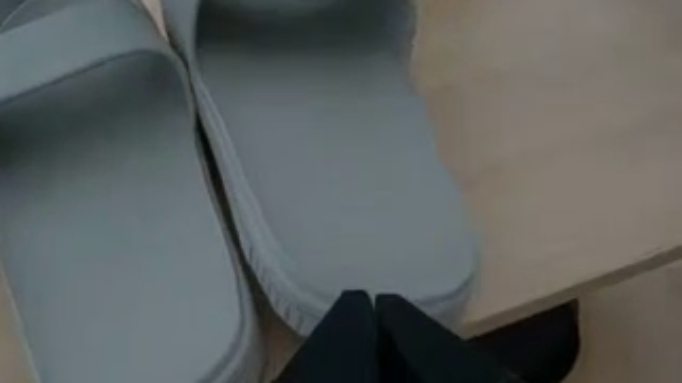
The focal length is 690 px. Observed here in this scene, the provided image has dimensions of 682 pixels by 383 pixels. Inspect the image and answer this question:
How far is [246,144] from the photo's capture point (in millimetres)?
270

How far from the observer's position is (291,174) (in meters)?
0.262

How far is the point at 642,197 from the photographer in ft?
0.931

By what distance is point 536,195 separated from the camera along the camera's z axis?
0.289 metres

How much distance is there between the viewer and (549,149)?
0.305 metres

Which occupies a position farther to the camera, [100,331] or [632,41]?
[632,41]

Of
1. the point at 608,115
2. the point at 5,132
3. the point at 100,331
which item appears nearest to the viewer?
the point at 100,331

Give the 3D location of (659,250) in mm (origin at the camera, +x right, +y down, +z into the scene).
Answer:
(122, 23, 267)

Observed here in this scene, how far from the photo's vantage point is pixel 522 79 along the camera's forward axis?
1.098 ft

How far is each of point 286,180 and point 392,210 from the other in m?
0.042

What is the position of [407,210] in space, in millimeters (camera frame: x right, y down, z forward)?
(24, 7, 254)

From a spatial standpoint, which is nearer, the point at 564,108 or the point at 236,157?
the point at 236,157

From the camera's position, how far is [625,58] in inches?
13.33

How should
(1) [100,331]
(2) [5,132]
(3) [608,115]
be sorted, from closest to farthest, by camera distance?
(1) [100,331]
(2) [5,132]
(3) [608,115]

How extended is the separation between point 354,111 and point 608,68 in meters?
0.135

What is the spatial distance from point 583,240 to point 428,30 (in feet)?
0.483

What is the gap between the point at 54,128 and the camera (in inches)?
10.89

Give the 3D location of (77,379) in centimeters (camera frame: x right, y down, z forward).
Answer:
(-8.8, 6.3, 22.2)

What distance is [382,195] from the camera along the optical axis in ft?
0.847

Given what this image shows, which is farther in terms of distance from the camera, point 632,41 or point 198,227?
point 632,41

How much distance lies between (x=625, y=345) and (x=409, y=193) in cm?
21.8

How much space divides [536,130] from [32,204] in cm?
21.8

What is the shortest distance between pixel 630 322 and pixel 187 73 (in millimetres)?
295
